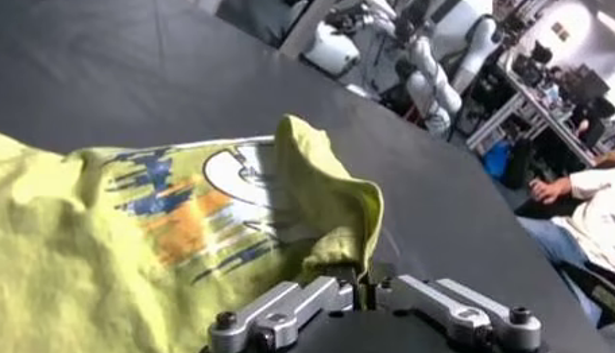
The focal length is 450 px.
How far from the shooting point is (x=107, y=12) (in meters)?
0.43

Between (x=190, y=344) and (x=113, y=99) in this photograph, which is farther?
(x=113, y=99)

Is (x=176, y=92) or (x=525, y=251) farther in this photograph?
(x=525, y=251)

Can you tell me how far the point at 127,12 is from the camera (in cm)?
45.2

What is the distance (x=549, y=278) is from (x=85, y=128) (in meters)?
0.69

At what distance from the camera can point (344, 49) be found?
3.00 meters

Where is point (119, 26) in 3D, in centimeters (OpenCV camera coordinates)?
(-17.6, -14.2, 42.6)

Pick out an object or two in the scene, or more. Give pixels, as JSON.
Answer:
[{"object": "shirt", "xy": [181, 206]}]

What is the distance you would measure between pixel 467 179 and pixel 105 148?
0.62 m

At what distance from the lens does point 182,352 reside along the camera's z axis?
0.24 m

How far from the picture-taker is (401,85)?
237.4 cm

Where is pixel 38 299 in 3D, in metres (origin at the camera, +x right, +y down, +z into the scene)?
(-0.125, 0.057, 0.217)

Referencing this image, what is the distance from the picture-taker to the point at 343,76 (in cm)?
321.4

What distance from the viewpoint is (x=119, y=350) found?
0.22m

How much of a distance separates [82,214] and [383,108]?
56.2cm

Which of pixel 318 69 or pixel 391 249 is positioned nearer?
pixel 391 249

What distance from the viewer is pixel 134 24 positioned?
0.44 m

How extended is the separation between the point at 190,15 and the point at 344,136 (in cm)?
23.6
